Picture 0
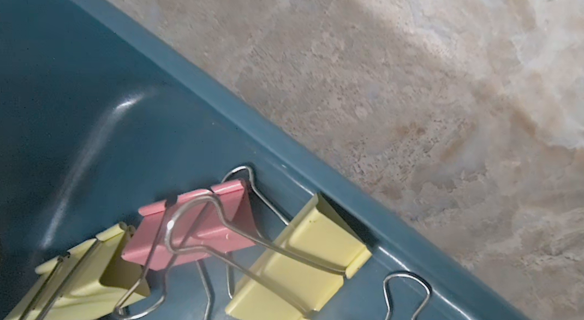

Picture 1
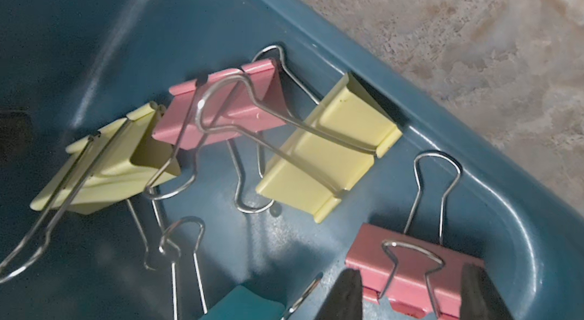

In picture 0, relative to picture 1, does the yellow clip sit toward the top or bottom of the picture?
bottom

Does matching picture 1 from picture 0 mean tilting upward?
no

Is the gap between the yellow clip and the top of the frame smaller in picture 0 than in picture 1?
no

